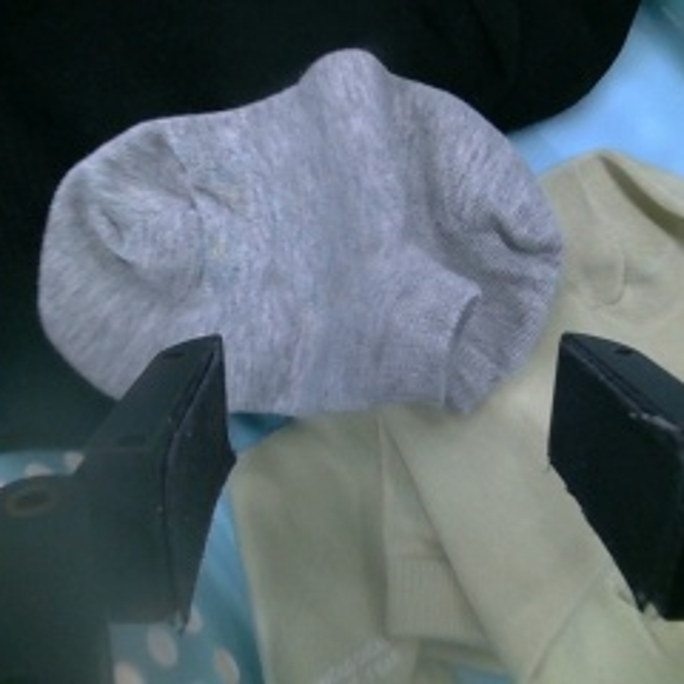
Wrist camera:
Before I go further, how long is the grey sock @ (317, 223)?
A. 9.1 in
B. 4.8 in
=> B
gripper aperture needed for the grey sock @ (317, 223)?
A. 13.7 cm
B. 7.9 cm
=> B
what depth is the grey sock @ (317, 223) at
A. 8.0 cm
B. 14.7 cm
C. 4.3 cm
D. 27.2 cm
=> B
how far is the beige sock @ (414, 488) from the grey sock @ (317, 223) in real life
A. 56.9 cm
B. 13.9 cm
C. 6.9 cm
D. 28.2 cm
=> C
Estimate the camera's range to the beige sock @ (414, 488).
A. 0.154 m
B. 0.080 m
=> A
